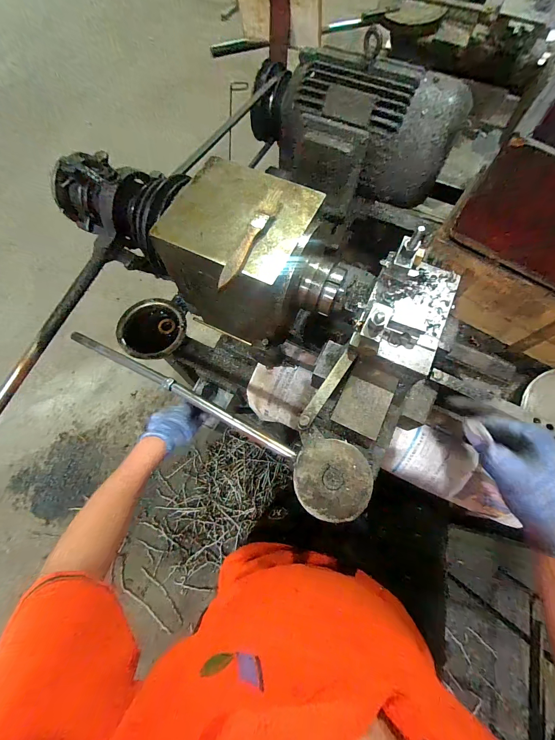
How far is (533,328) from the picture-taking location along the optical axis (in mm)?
550

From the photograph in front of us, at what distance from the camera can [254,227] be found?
35.1 centimetres

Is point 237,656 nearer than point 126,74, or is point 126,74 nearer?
point 237,656

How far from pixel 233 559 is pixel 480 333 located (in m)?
0.64

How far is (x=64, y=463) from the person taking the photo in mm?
1279

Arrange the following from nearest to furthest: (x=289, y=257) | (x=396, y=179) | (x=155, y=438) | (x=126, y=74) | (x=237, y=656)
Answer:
(x=237, y=656) → (x=289, y=257) → (x=155, y=438) → (x=396, y=179) → (x=126, y=74)

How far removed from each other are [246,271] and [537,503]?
358 mm

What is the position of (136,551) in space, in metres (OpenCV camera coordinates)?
(-0.540, 0.695, 1.128)

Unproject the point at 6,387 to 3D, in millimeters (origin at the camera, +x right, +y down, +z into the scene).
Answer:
(-366, 23, 398)

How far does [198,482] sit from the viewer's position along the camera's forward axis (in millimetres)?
1206

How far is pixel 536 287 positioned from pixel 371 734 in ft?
1.98

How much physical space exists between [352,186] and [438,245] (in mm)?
183

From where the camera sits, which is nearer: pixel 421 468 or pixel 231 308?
pixel 421 468

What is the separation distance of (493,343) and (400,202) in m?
0.35

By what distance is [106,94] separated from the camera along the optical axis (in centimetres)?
125.4

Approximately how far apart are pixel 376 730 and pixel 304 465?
0.23 m

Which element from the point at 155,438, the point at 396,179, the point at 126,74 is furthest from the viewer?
the point at 126,74

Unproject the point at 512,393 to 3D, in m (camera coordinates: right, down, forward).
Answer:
(0.380, 0.038, 0.478)

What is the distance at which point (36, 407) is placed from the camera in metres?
1.24

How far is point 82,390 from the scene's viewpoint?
133.3 cm

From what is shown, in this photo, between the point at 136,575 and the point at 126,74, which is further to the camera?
the point at 126,74

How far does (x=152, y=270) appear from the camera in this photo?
509 millimetres

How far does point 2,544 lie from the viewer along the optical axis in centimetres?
119.5
